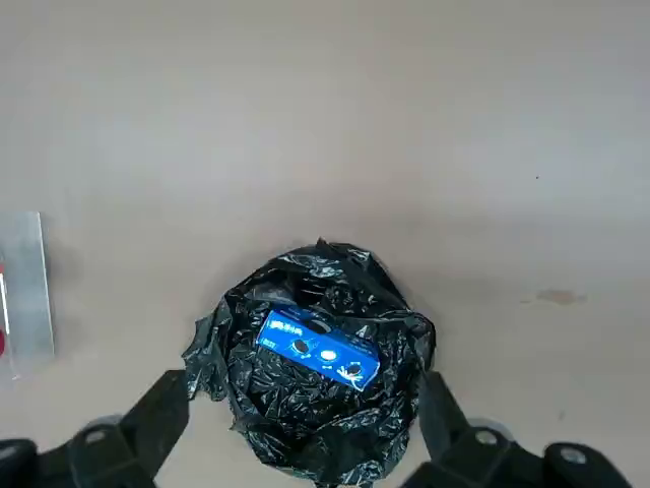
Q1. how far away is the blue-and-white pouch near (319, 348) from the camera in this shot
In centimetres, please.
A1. Looks like 56.3 centimetres.

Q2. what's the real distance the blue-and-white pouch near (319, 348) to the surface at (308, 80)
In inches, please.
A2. They're about 15.0 inches apart.

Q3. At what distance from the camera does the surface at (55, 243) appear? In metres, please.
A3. Estimated at 0.596 metres.

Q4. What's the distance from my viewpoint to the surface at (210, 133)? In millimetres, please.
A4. Its depth is about 573 millimetres.

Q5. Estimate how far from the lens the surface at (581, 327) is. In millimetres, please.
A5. Estimated at 630 millimetres.

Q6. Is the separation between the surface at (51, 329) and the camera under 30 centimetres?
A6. no

